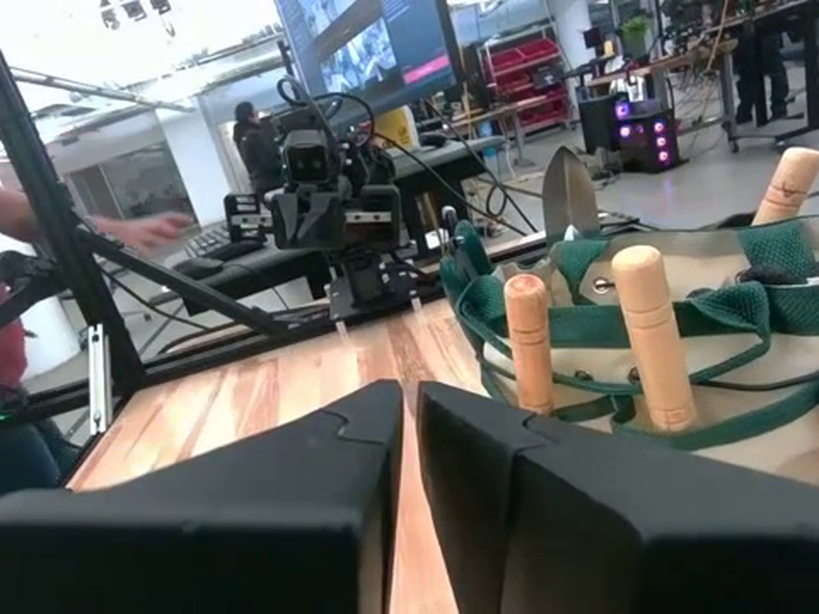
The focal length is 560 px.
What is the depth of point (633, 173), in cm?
452.4
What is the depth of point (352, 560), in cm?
3.6
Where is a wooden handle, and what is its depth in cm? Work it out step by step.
Position in the image: (638, 261)
Endpoints: (631, 344), (677, 333)
Apparent span = √((677 − 631)² + (344 − 333)²) = 47 px
Actual span ≈ 1.7 cm
Distance = focal length × actual span ÷ apparent span = 560 × 1.7 ÷ 47 = 20.3 cm
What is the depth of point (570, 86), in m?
4.734
